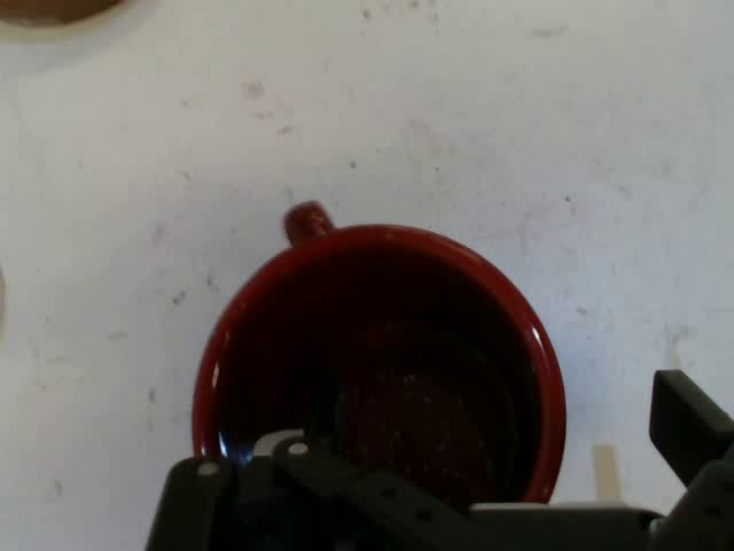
| greater camera distance (the spot at 257,276, the spot at 76,389) | the spot at 76,389 |
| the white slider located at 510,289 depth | not in this picture |
| the spot at 56,321 depth | 12.0 inches |
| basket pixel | not found |
| pixel of the red mug | 379,367 |
